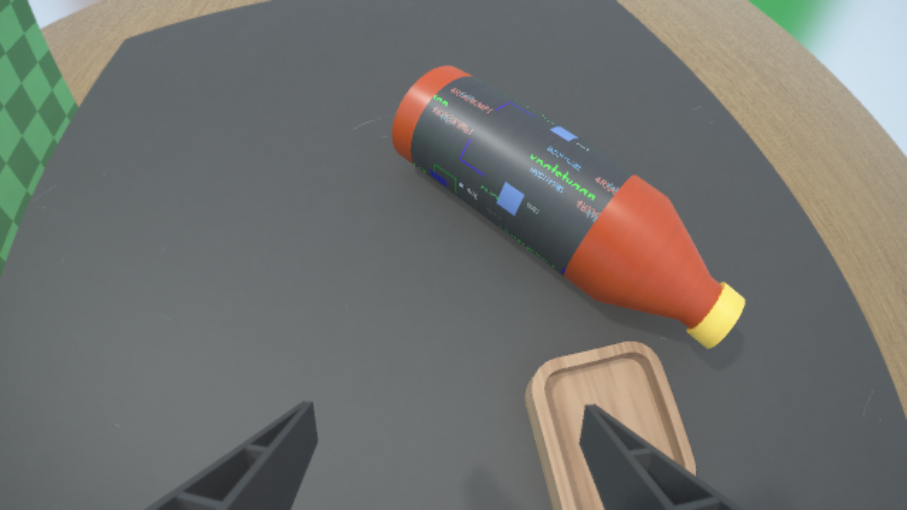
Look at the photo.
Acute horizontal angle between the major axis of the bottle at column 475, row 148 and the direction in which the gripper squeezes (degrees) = 43
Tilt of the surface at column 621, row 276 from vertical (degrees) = 20
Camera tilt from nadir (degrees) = 34
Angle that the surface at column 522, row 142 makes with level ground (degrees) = 22
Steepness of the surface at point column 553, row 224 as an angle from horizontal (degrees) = 66
